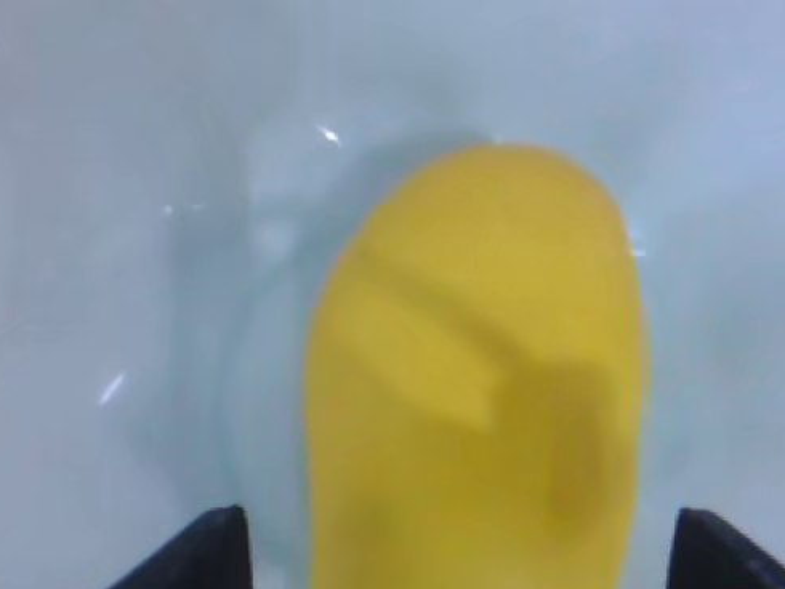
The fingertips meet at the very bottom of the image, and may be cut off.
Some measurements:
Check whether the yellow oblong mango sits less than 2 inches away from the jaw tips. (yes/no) Yes
